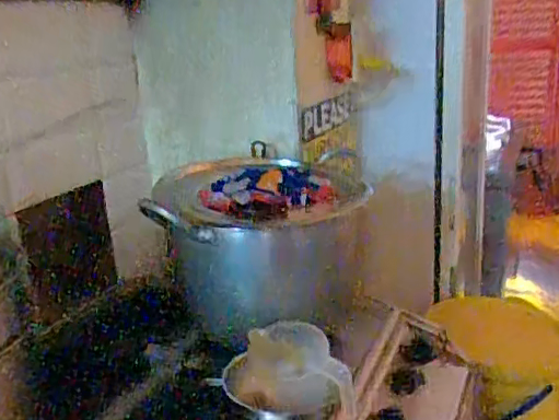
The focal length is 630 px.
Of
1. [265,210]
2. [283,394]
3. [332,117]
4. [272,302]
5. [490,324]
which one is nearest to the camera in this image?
[283,394]

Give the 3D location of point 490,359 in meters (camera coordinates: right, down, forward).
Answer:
(0.347, 0.245, 1.025)

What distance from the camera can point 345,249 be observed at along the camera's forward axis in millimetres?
952

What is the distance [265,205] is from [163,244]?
14.4cm

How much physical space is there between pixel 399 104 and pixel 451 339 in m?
0.418

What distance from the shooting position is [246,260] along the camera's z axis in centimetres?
84.9

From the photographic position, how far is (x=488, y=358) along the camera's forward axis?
1.022 meters

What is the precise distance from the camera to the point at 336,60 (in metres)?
0.935

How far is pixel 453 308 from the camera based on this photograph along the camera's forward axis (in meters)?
1.036

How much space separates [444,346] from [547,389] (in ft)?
0.736

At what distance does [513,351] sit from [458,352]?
110 mm

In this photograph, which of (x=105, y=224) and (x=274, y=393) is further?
(x=105, y=224)

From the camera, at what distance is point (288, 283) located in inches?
35.76

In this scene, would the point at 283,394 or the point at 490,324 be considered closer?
the point at 283,394

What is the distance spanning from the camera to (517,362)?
103.7 centimetres

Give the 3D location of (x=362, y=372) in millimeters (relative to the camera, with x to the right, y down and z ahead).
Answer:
(113, 220, 848)

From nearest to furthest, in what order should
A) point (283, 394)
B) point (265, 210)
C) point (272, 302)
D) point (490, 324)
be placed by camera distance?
point (283, 394), point (265, 210), point (272, 302), point (490, 324)

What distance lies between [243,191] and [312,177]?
0.153 m

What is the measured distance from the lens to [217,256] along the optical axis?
0.838m

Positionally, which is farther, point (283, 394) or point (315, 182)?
point (315, 182)

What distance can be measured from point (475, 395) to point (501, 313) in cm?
14.3

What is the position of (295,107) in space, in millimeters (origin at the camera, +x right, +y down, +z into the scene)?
(27, -168, 1036)

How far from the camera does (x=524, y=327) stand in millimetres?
1045
